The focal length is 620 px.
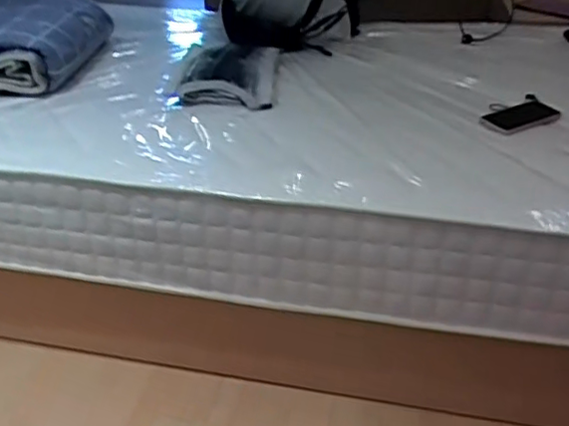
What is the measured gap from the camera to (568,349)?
110.9 cm

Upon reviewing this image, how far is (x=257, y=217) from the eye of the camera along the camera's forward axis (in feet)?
3.49

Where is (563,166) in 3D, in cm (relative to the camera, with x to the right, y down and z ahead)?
(48.0, -7.8, 106.9)

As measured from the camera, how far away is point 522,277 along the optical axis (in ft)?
3.27

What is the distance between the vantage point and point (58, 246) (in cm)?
120.7

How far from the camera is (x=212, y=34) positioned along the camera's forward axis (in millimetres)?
1841

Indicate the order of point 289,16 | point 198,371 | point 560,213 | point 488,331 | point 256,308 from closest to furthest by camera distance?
point 560,213, point 488,331, point 256,308, point 198,371, point 289,16

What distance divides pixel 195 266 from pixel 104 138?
31.5 centimetres

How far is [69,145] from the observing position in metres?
1.21

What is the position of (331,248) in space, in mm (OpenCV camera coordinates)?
(80, 62, 1056)

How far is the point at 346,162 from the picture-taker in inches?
43.10

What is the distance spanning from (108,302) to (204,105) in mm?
457

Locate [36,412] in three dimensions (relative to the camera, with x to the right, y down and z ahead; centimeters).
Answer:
(-54.0, 43.6, 133.3)

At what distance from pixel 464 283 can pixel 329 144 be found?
0.34 meters

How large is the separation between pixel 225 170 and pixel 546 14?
3.966 feet

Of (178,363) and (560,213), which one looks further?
(178,363)

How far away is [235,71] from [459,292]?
2.258 ft

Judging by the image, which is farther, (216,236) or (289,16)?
(289,16)

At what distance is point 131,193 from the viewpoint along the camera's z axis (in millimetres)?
1101

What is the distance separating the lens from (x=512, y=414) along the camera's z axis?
1.18 metres

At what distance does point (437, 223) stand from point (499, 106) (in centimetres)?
42.4

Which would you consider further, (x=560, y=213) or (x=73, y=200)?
(x=73, y=200)

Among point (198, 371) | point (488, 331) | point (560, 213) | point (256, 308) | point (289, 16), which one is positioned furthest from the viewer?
point (289, 16)
